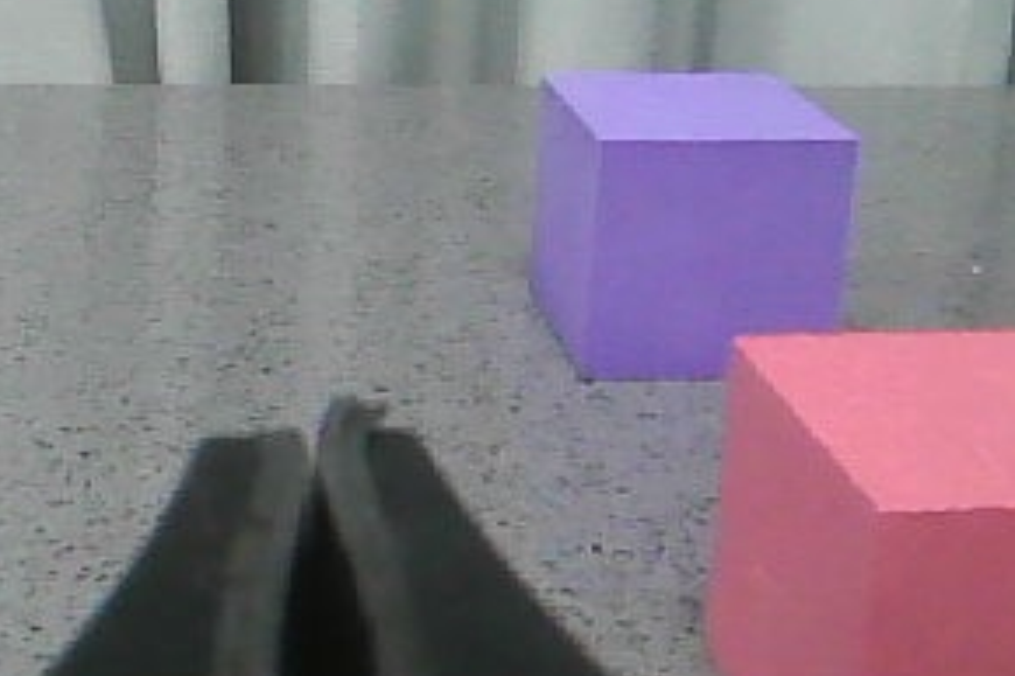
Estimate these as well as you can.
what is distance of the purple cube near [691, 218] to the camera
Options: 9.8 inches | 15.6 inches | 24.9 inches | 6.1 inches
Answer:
15.6 inches
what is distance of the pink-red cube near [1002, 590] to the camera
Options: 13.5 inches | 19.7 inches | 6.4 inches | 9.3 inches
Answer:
9.3 inches
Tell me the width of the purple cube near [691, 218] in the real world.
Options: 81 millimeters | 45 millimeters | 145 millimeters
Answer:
81 millimeters
